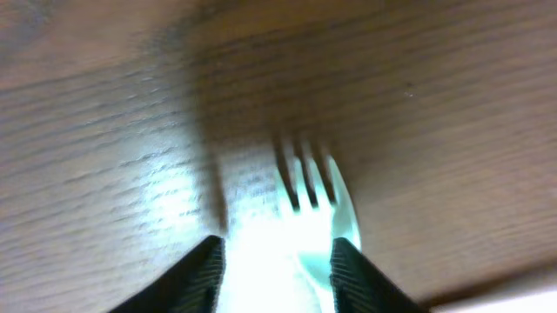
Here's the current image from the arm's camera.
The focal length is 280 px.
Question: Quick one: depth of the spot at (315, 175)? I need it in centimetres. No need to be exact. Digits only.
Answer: 10

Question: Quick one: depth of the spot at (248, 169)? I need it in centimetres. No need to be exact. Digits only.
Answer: 9

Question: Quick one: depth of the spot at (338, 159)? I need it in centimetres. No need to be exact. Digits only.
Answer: 9

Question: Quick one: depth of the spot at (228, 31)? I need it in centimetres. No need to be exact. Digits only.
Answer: 8

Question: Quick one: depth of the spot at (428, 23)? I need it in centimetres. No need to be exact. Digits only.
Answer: 8

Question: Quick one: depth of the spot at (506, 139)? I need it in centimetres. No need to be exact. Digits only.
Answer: 9

